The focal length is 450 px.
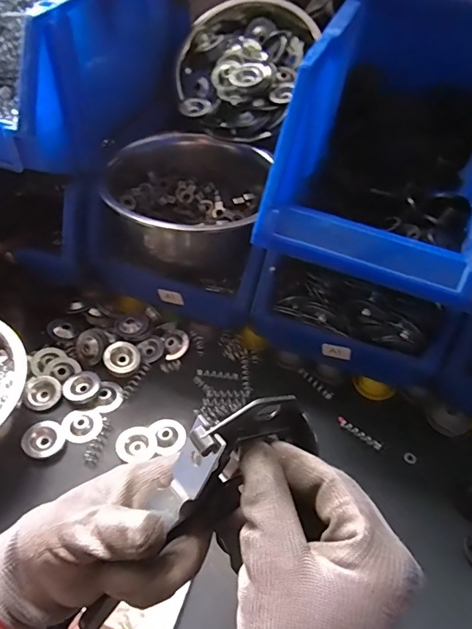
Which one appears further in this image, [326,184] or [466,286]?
[326,184]

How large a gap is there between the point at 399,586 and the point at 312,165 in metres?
0.437

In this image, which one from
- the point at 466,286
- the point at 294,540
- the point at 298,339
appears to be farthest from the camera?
the point at 298,339

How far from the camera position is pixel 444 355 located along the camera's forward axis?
0.444 metres

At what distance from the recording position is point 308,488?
199 millimetres

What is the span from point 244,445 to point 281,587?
2.44 inches

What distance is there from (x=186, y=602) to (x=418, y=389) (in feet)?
1.060

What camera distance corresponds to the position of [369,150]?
1.669ft

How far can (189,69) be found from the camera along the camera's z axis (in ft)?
1.998

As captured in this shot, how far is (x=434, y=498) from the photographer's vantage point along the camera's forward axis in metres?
0.424

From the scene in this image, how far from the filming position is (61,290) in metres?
0.562

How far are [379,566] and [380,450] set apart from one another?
32.4 centimetres

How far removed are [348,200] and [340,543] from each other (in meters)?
0.408

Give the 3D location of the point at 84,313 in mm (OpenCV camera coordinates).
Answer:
(-181, 1, 551)

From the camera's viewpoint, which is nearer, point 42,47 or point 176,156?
point 42,47

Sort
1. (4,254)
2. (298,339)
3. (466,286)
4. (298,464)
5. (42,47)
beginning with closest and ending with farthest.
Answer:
1. (298,464)
2. (466,286)
3. (42,47)
4. (298,339)
5. (4,254)

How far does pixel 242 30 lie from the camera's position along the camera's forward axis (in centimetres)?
63.3

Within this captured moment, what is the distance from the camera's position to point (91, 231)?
0.524m

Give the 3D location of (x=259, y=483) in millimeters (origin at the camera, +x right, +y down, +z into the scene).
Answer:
(11, 77, 197)

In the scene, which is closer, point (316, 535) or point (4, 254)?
point (316, 535)

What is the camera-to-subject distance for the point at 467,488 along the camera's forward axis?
1.382ft

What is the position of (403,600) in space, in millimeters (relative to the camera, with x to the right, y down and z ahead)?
(65, 110, 163)

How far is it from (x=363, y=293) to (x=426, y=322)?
66mm
